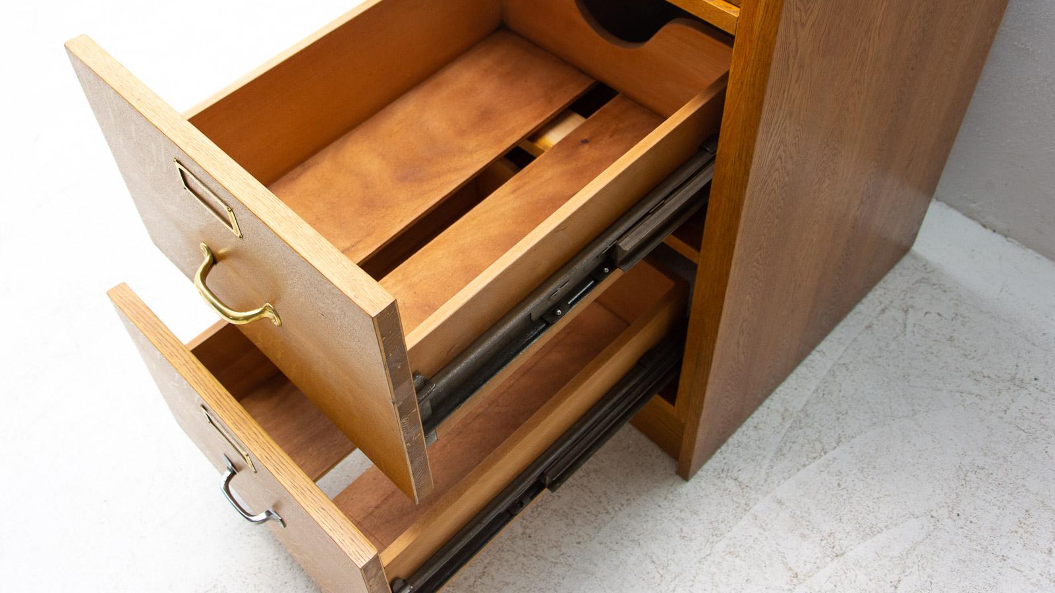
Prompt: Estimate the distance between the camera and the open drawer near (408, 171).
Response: About 1.76m

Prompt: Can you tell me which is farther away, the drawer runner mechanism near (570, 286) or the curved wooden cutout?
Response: The curved wooden cutout

